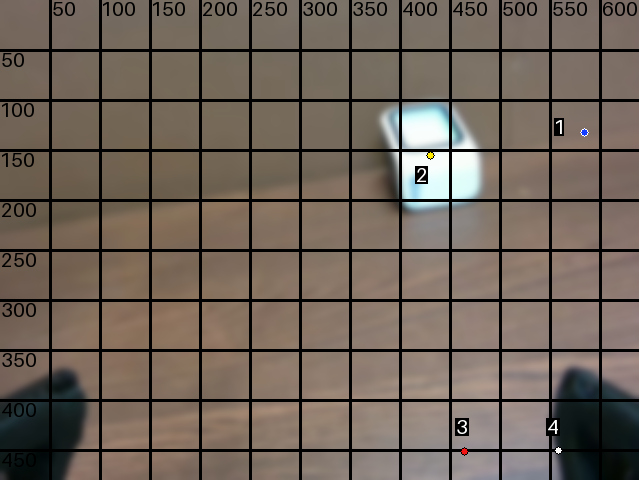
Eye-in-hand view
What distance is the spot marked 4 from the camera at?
roughly 8.3 cm
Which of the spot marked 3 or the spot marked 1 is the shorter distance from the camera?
the spot marked 3
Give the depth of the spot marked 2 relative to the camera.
roughly 48.1 cm
